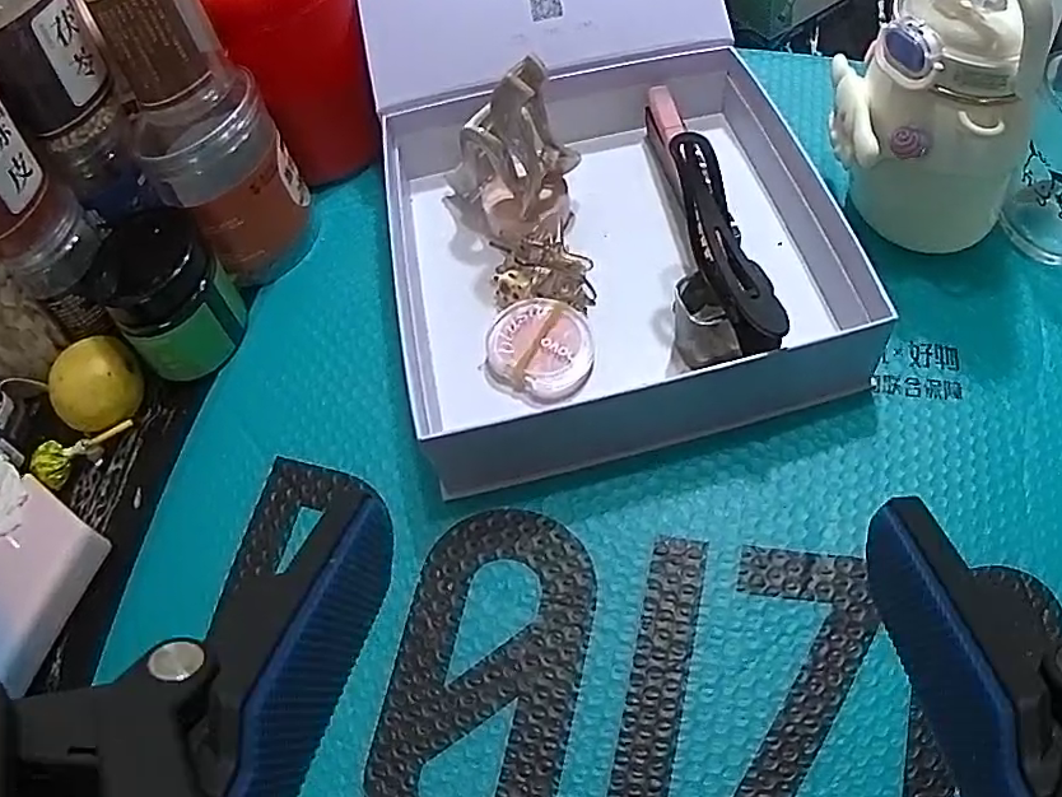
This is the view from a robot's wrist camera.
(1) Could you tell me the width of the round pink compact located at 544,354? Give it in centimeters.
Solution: 5.7cm
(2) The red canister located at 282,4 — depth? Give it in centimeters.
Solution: 39.1cm
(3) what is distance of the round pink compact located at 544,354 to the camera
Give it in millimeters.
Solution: 394mm
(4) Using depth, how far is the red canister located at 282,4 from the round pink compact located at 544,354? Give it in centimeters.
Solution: 24.7cm
